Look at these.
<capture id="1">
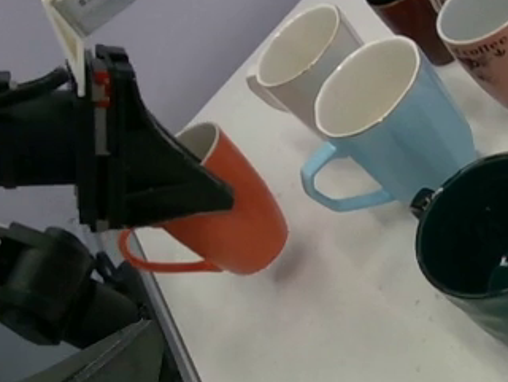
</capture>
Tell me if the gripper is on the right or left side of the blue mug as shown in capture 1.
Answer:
Left
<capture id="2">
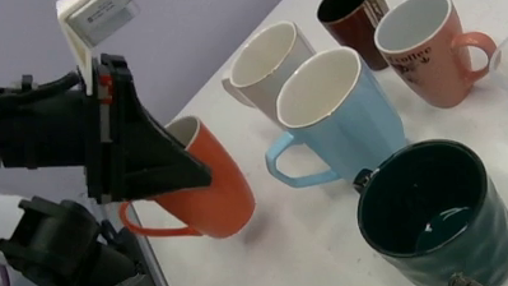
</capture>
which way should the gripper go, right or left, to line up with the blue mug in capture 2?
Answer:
Right
